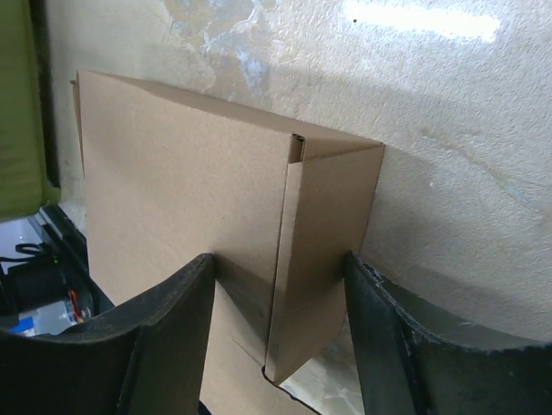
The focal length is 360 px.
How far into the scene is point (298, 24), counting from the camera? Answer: Looking through the camera, point (298, 24) is about 0.155 metres away.
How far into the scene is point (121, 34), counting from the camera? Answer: Looking through the camera, point (121, 34) is about 0.270 metres away.
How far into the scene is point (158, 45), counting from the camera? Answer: Looking through the camera, point (158, 45) is about 0.237 metres away.
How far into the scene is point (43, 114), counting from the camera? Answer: Looking through the camera, point (43, 114) is about 0.454 metres away.
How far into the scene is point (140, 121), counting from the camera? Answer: Looking through the camera, point (140, 121) is about 0.159 metres away.
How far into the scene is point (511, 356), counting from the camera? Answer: Looking through the camera, point (511, 356) is about 0.043 metres away.
